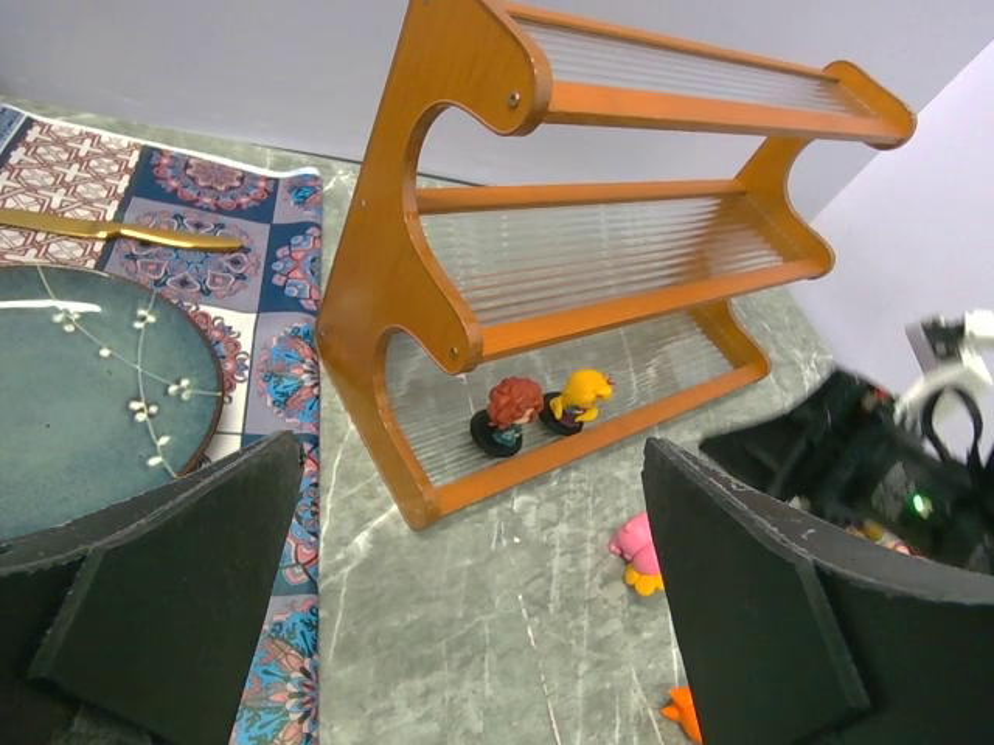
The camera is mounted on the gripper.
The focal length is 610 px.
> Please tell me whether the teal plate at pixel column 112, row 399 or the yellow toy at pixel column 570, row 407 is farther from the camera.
The yellow toy.
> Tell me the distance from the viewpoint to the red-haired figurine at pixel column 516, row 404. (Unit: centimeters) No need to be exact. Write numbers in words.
Forty-six centimetres.
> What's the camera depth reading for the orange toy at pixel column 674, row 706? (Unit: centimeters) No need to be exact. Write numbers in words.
Forty-three centimetres.
